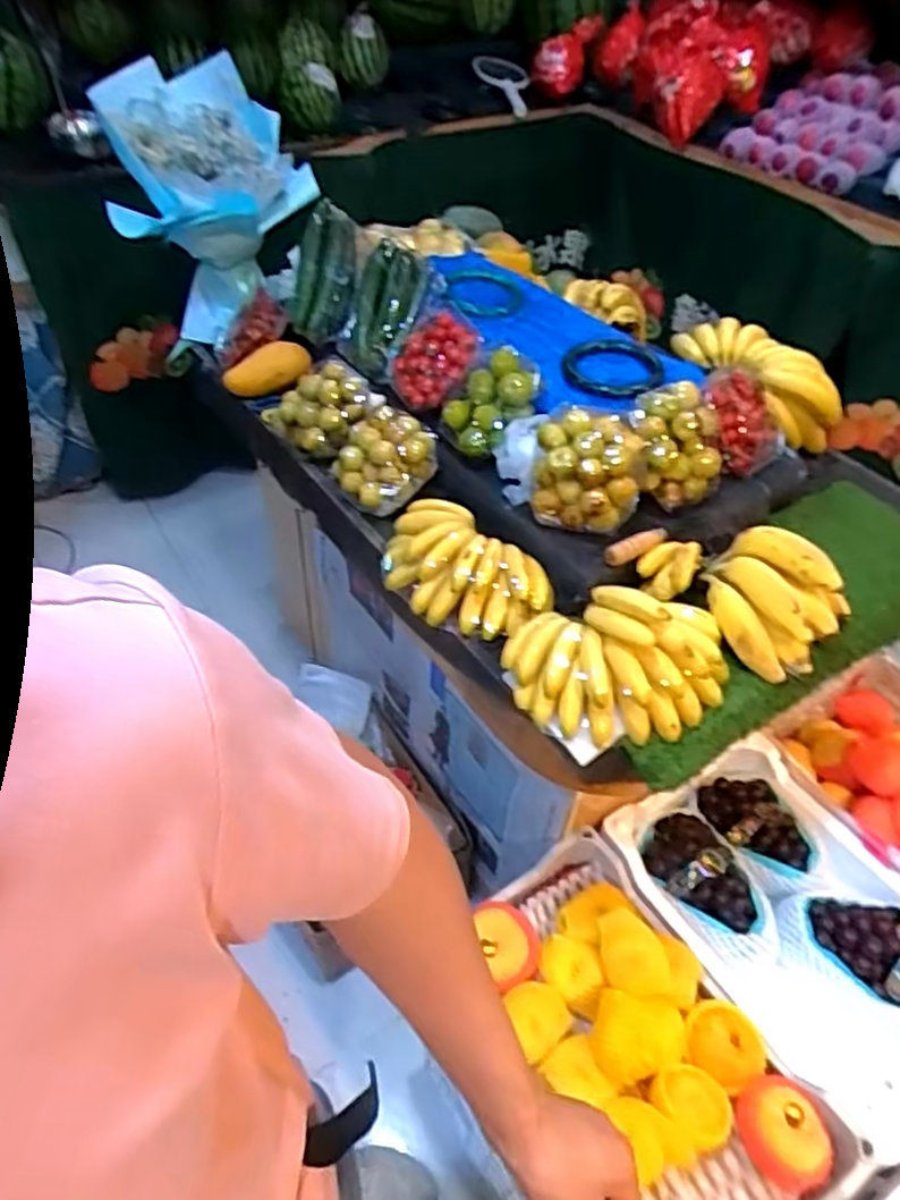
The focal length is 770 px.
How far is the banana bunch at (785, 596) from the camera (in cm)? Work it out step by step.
Opposite edges: (711, 560), (810, 673)
True size ~ 18.5 cm
Size in pixels = sqrt((810 - 711)**2 + (673 - 560)**2) = 150 px
Depth = focal length * true size / size in pixels = 770 * 18.5 / 150 = 95.0 cm
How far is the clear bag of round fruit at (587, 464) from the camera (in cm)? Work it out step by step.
Opposite edges: (587, 410), (587, 533)
True size ~ 16.1 cm
Size in pixels = 533 - 410 = 123 px
Depth = focal length * true size / size in pixels = 770 * 16.1 / 123 = 100.8 cm
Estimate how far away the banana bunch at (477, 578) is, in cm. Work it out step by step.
Opposite edges: (408, 506), (550, 610)
True size ~ 23.2 cm
Size in pixels = sqrt((550 - 408)**2 + (610 - 506)**2) = 176 px
Depth = focal length * true size / size in pixels = 770 * 23.2 / 176 = 101.5 cm
